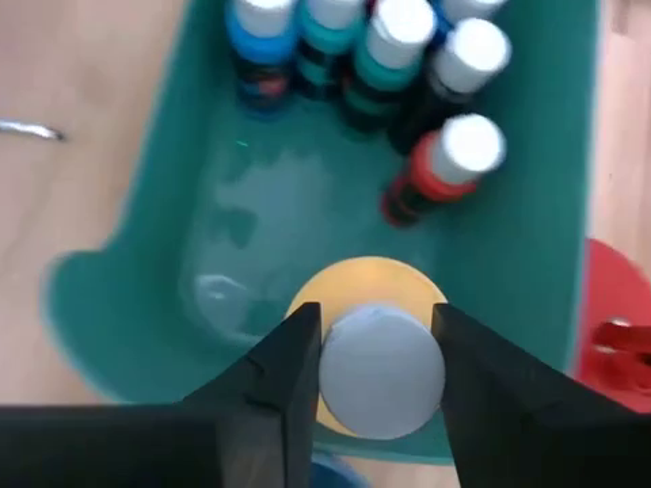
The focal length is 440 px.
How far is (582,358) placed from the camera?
254mm

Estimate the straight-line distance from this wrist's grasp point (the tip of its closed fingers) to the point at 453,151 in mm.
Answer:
110

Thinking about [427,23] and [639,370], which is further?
[639,370]

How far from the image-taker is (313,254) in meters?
0.271

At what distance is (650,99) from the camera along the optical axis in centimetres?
33.2

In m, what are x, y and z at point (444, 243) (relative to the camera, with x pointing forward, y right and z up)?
(0.273, 0.075, 0.000)

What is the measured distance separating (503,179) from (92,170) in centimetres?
23.3

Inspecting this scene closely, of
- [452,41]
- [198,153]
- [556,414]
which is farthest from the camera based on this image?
[198,153]

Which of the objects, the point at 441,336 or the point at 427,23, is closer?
the point at 441,336

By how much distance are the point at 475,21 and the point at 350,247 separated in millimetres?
140

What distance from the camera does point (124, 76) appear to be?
0.277 m

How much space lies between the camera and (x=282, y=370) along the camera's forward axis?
6.9cm

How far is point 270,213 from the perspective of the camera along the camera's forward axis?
0.894 feet

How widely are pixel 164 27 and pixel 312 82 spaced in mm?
112

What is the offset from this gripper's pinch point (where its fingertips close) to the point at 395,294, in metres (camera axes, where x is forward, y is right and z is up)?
(-0.001, 0.003, 0.007)

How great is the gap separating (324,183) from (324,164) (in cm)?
1.3

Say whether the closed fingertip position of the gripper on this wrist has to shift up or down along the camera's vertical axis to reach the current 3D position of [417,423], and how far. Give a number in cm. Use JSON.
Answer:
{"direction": "down", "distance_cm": 1.7}

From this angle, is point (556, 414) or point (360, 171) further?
point (360, 171)

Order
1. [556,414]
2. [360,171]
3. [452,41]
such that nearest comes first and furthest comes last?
[556,414], [452,41], [360,171]

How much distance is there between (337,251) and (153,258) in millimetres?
106

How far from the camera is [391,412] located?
8.8 cm

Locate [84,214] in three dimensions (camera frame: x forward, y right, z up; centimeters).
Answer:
(25.9, -13.9, 1.7)

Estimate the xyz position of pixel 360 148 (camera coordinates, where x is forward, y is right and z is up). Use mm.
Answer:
(288, 23, 63)

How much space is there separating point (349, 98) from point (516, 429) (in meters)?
0.214

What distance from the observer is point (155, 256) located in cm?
22.2

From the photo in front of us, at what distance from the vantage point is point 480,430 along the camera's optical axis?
0.074 metres

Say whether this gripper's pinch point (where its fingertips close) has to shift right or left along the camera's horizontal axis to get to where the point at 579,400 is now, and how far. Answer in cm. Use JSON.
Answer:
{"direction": "right", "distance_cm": 2.1}
